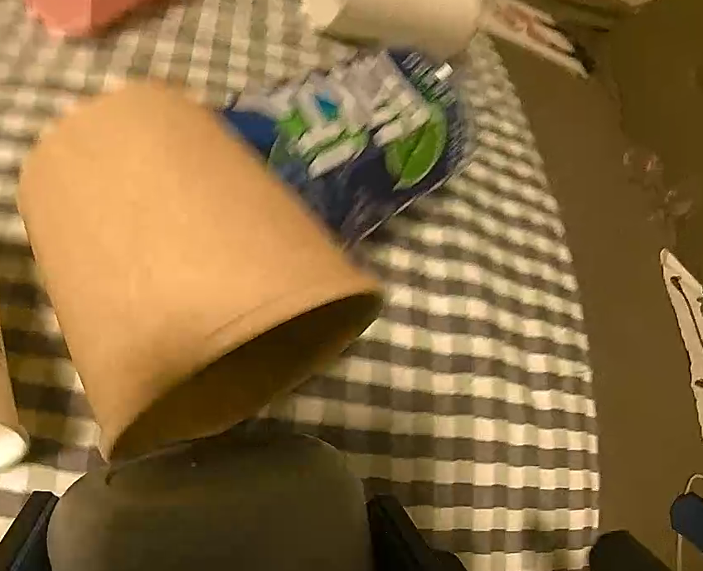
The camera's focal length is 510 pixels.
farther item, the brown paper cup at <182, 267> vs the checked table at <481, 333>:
the checked table
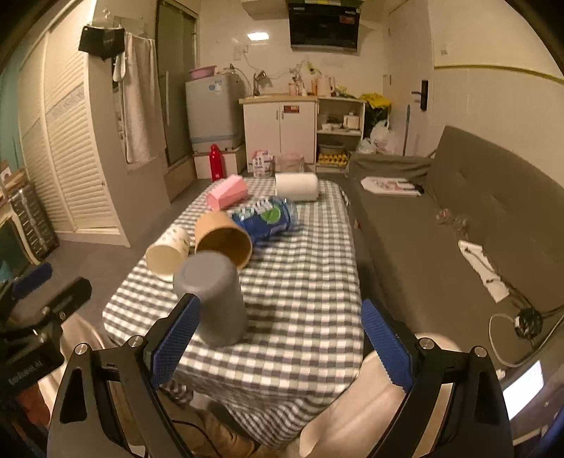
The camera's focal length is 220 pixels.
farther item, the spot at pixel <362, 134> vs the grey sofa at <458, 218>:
the spot at pixel <362, 134>
